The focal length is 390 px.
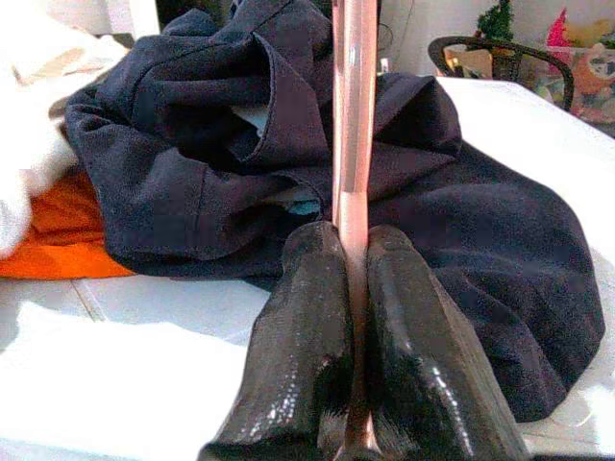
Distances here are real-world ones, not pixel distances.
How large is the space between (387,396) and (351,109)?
57 millimetres

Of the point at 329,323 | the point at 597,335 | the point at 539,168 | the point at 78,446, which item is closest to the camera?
the point at 329,323

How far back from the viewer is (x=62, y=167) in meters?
0.202

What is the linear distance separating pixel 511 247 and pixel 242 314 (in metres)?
0.129

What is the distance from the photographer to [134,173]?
168 millimetres

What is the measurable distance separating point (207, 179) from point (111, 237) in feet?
0.175

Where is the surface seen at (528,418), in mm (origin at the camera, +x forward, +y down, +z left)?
(139, 68, -79)

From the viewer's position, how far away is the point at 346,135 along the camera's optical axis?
0.280 feet

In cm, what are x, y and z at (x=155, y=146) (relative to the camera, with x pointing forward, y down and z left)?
(17.4, -3.5, 6.7)

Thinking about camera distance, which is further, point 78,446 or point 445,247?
point 445,247

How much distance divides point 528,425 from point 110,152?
0.644 ft

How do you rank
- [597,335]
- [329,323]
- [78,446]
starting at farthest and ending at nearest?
[597,335] > [78,446] > [329,323]

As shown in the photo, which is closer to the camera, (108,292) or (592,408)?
(592,408)

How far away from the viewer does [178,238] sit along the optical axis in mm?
170

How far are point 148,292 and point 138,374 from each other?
4.5cm

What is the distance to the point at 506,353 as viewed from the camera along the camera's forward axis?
135mm

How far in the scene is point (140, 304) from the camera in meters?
0.183

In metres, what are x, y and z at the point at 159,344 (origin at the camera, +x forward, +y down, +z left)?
(0.166, 0.050, 0.062)

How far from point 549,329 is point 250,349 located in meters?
0.142

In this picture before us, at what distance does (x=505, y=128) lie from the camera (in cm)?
46.1

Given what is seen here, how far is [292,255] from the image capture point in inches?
3.21

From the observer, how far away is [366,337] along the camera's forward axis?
0.237ft

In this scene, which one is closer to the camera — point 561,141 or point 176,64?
point 176,64
